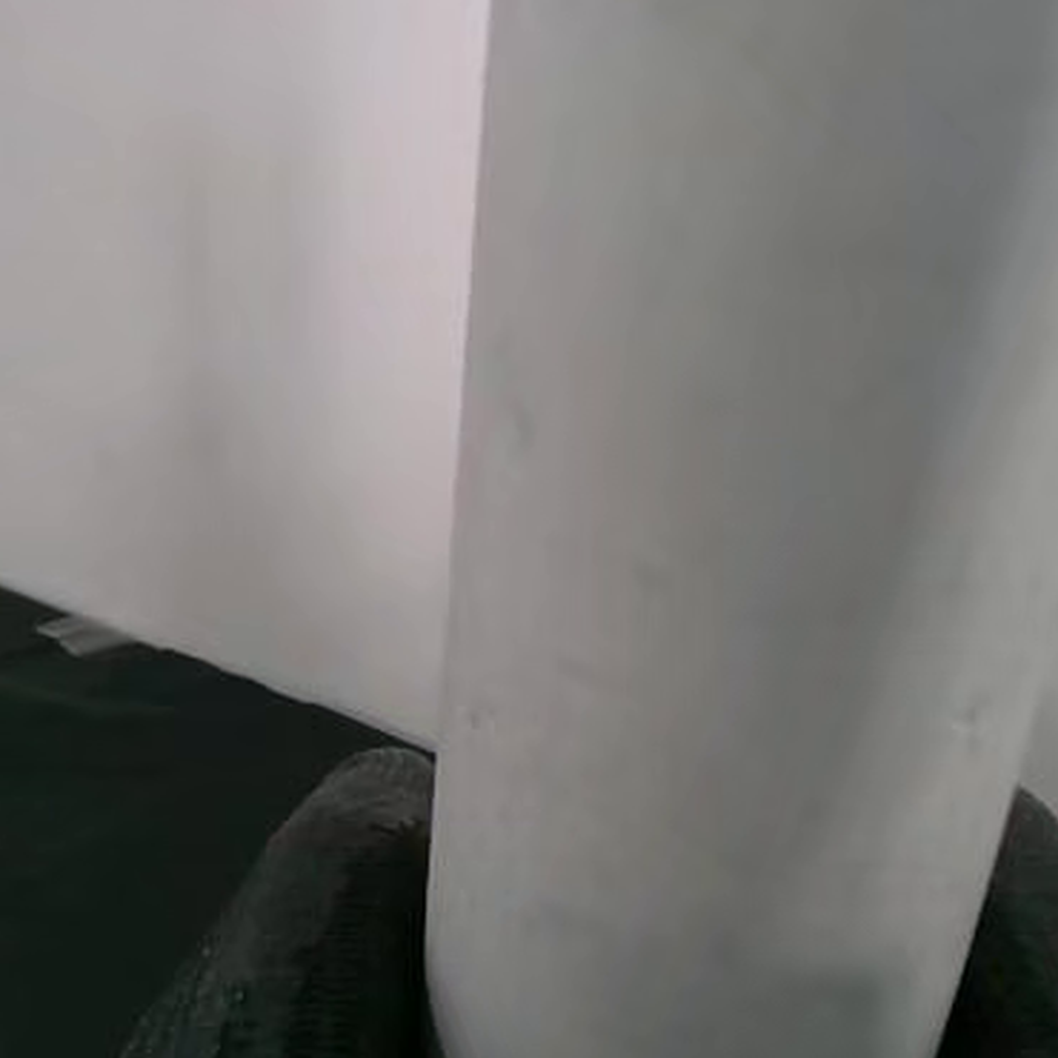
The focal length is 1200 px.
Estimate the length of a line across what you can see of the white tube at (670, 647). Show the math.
True size: about 3.0 cm
Edge pixels: (452, 632), (1040, 673)
Apparent size = sqrt((1040 - 452)^2 + (673 - 632)^2) = 589 px
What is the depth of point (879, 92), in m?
0.051
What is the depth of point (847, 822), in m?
0.056
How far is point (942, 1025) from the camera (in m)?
0.067
